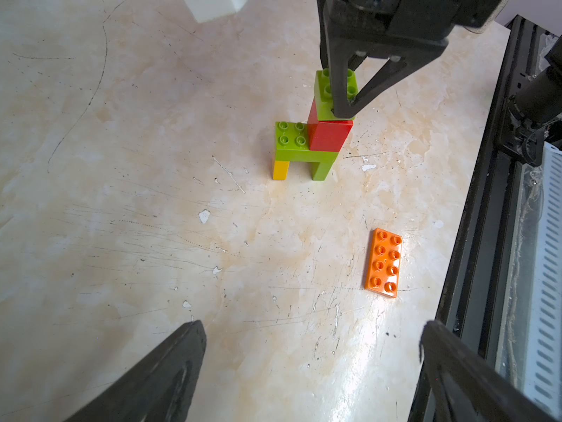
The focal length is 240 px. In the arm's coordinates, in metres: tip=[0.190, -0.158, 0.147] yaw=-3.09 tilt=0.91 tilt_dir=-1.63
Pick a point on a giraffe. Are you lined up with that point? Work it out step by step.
Giraffe: pixel (310, 145)
Going straight down, the gripper lands at: (287, 326)
Offset right in the image ≈ 0.013 m
Offset up in the image ≈ 0.146 m
Image right, in the arm's axes = (cos(yaw), sin(yaw)) = (cos(-3.09), sin(-3.09)) = (-0.999, -0.052)
Image up, in the arm's axes = (-sin(yaw), cos(yaw)) = (0.052, -0.999)
Move = offset right × image right + offset up × image up = 0.013 × (-0.999, -0.052) + 0.146 × (0.052, -0.999) = (-0.005, -0.147) m
Target = tip + move = (0.190, -0.158) + (-0.005, -0.147) = (0.185, -0.305) m
Distance to move = √((-0.005)² + (-0.147)²) = 0.147 m
Lined up (within 0.02 m)? 0.147 ≥ 0.02, so no
